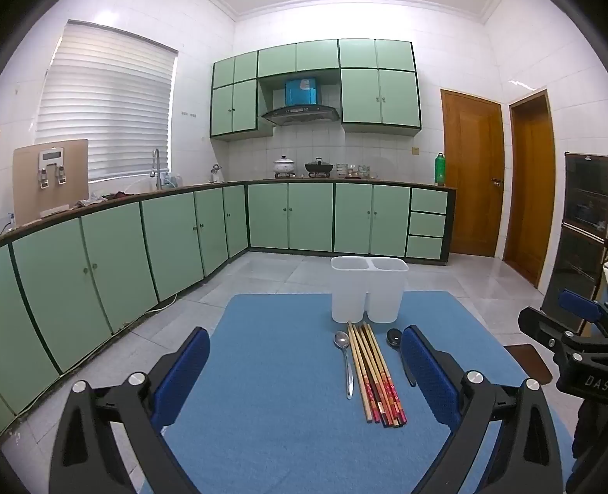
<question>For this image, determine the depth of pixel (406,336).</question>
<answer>10 cm</answer>
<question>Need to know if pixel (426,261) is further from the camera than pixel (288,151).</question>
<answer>No</answer>
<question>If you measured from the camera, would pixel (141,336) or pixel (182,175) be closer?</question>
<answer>Pixel (141,336)</answer>
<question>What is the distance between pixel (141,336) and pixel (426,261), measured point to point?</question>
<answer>239 cm</answer>
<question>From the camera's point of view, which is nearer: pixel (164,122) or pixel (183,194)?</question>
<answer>Pixel (183,194)</answer>
